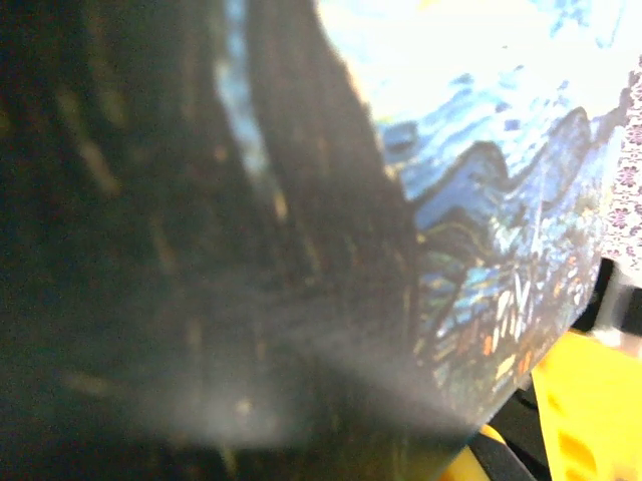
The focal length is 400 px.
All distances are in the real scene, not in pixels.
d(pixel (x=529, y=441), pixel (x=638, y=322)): 3 inches
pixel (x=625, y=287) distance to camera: 7 inches
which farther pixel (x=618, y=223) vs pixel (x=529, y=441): pixel (x=618, y=223)
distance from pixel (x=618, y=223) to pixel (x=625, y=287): 19 inches
